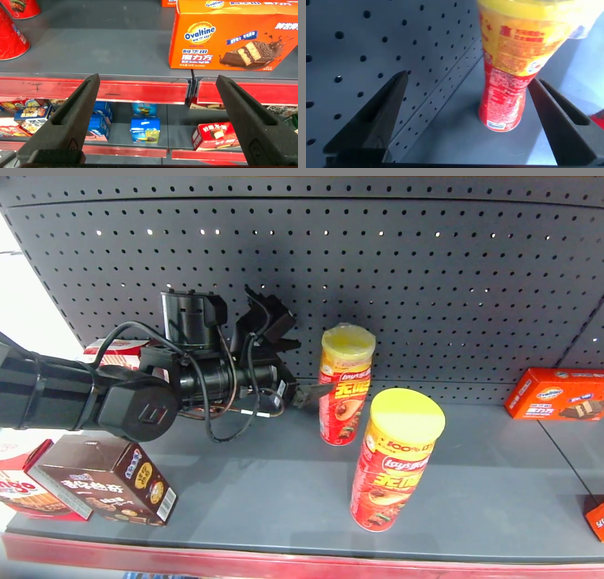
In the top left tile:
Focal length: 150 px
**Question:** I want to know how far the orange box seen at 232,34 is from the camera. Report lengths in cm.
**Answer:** 19 centimeters from the camera.

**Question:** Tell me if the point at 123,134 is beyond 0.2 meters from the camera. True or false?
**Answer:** True

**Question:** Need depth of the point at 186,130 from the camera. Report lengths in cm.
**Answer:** Depth: 56 centimeters.

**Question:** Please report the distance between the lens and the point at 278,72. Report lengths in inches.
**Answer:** That's 9 inches.

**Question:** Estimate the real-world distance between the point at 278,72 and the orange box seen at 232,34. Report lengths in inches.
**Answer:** 4 inches

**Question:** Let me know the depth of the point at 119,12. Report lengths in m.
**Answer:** Roughly 0.36 meters from the viewpoint.

